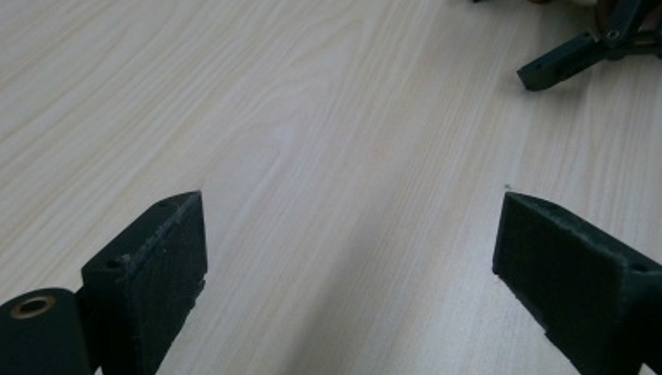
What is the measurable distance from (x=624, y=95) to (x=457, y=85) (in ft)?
0.36

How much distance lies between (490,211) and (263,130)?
13.3cm

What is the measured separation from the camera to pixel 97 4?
26.2 centimetres

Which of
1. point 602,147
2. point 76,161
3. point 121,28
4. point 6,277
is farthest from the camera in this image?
point 121,28

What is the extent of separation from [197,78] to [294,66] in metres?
0.06

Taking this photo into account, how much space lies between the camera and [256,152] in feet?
0.69

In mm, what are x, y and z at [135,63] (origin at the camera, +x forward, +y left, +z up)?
(237, 126, 80)

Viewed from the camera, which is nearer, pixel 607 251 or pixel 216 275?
pixel 607 251

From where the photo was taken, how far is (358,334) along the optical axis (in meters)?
0.17

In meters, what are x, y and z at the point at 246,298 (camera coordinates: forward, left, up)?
(0.170, 0.039, -0.051)

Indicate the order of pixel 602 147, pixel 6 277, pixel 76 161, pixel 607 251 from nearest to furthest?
pixel 607 251 < pixel 6 277 < pixel 76 161 < pixel 602 147

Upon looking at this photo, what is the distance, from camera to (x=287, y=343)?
162mm

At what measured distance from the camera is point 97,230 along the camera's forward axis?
18.0 cm

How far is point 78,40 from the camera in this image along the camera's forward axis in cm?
24.3

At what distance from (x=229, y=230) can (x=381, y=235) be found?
7.6 centimetres

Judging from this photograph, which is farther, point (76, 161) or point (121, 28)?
point (121, 28)

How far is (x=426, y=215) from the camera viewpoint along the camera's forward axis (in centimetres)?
19.8

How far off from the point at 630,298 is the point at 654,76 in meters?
0.27

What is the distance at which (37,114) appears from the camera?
0.21 metres

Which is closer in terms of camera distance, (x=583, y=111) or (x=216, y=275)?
(x=216, y=275)

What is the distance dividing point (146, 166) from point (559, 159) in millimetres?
234

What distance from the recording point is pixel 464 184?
209 mm

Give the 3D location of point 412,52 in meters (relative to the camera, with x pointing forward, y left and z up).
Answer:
(0.258, -0.055, 0.092)
